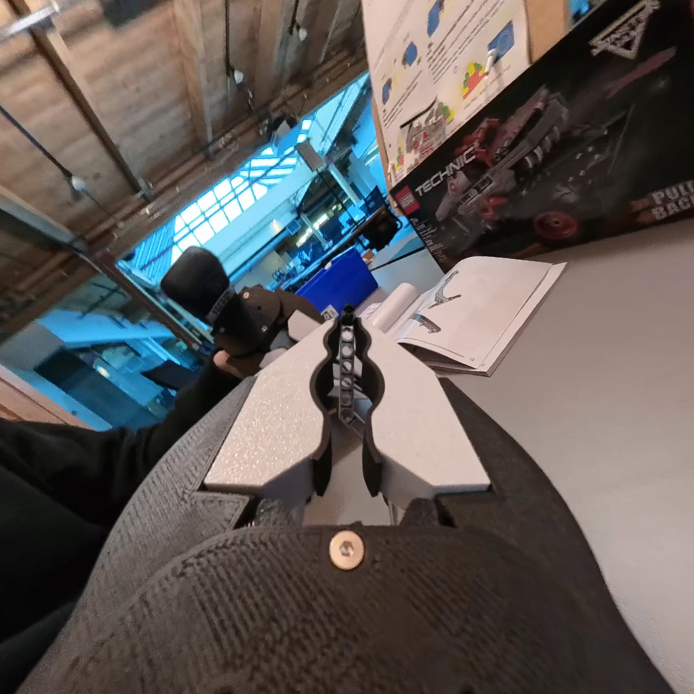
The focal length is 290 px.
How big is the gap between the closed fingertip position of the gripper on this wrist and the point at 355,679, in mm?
129

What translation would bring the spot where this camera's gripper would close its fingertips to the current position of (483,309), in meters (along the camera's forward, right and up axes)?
(0.098, 0.118, 0.018)

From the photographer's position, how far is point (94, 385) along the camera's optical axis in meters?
4.654

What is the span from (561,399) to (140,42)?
454.1 centimetres

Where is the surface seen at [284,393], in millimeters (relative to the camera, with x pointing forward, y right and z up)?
(87, -19, -14)

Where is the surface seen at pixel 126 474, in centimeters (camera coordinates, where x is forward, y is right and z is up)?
(34.4, -26.1, -15.1)

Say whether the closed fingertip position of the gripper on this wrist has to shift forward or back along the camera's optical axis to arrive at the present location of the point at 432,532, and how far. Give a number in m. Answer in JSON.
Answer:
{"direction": "back", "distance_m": 0.101}

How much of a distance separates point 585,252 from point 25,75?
4172mm

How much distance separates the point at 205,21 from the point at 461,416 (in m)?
4.948

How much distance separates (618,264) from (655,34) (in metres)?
0.122

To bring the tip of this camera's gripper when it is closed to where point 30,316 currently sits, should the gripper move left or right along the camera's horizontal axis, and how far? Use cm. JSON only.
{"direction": "left", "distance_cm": 453.1}

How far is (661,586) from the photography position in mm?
90

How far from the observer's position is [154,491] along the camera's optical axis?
6.2 cm

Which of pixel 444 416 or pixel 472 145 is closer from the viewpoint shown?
pixel 444 416

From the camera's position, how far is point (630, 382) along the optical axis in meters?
0.141

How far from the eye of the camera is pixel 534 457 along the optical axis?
14.5 centimetres

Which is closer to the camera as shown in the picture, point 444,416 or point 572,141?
point 444,416

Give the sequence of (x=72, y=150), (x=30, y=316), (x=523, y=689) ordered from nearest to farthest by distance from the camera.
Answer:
(x=523, y=689), (x=72, y=150), (x=30, y=316)

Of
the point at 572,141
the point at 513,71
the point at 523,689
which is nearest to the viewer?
the point at 523,689

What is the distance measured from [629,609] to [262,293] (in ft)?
0.952

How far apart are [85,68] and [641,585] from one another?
4412 mm

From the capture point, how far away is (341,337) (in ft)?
0.439

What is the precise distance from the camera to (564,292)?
0.731ft

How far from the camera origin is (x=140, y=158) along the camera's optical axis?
406.9 centimetres

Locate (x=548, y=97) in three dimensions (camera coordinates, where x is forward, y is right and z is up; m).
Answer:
(0.198, 0.137, 0.170)

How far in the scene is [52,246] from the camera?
4.122 meters

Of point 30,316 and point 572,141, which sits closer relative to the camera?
point 572,141
